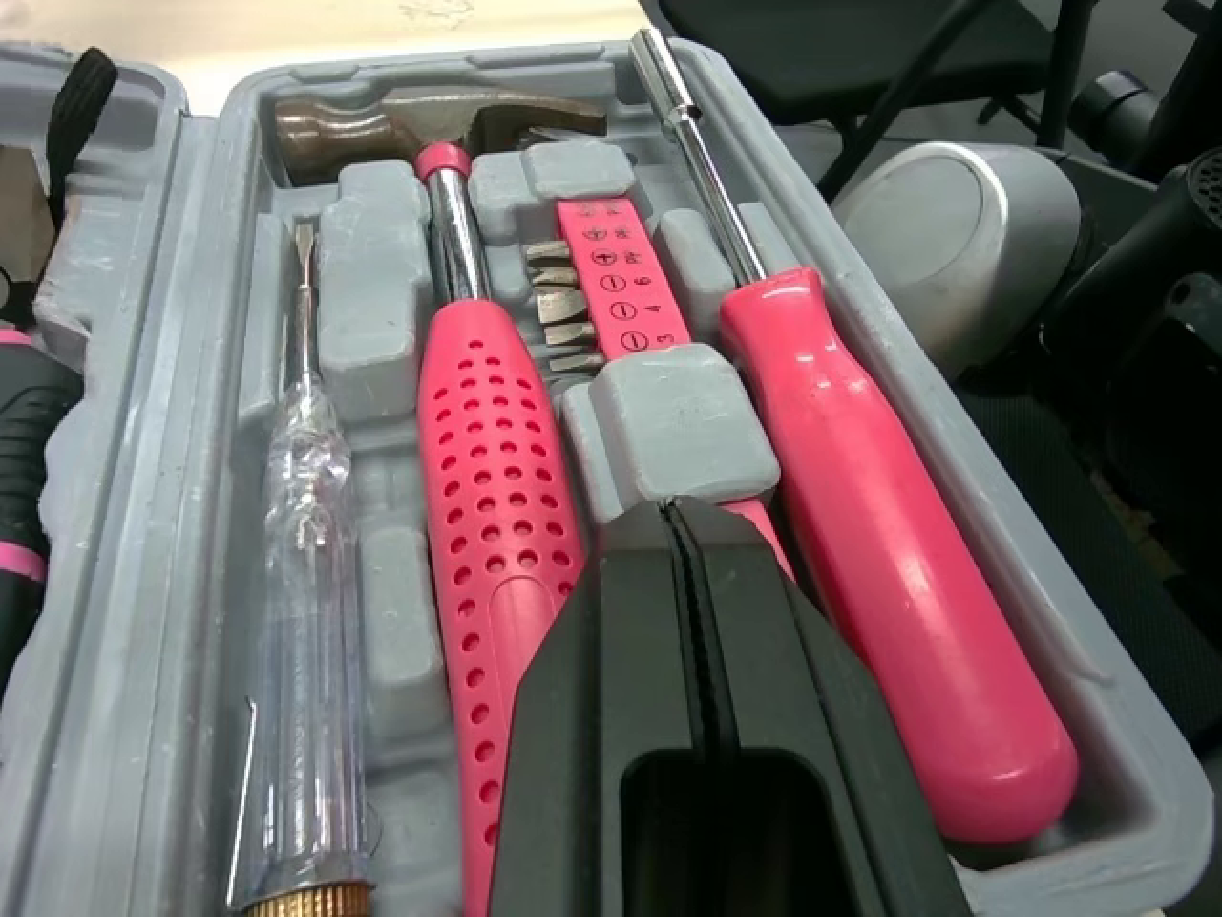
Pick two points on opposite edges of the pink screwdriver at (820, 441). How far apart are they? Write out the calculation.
Real size ≈ 2.0 cm
Edge pixels: (781, 462), (891, 405)
Apparent size = √((891 - 781)² + (462 - 405)²) = 124 px
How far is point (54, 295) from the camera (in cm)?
12.7
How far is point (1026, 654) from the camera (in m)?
0.096
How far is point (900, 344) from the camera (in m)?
0.127
